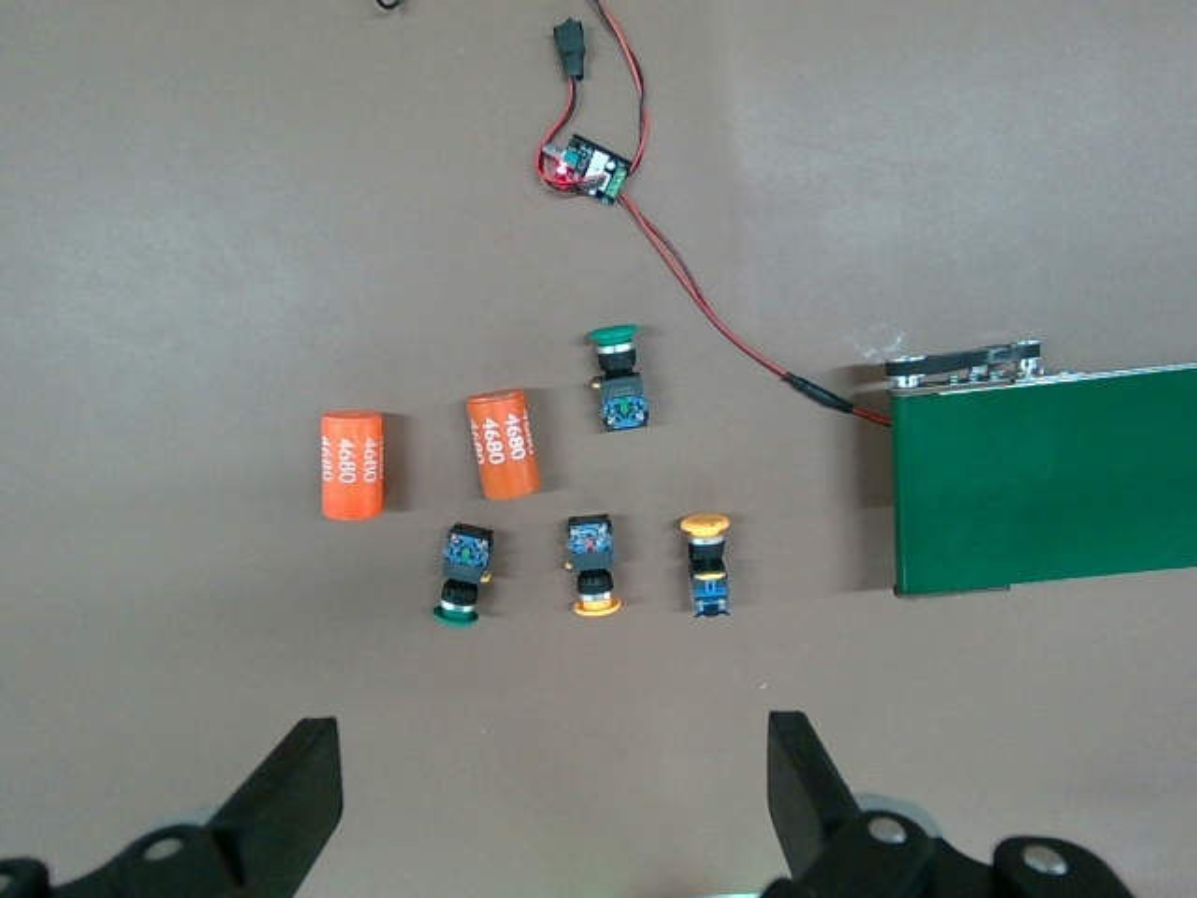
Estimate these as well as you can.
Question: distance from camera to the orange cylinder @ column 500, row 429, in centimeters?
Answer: 54.8 cm

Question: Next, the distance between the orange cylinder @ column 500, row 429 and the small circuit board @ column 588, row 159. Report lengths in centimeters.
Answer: 21.1 cm

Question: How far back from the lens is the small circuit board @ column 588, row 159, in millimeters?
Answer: 537 mm

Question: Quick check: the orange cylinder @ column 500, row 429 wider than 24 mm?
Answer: yes

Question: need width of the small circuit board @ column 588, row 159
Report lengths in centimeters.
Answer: 4.8 cm

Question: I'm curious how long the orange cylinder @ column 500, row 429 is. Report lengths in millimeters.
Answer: 83 mm

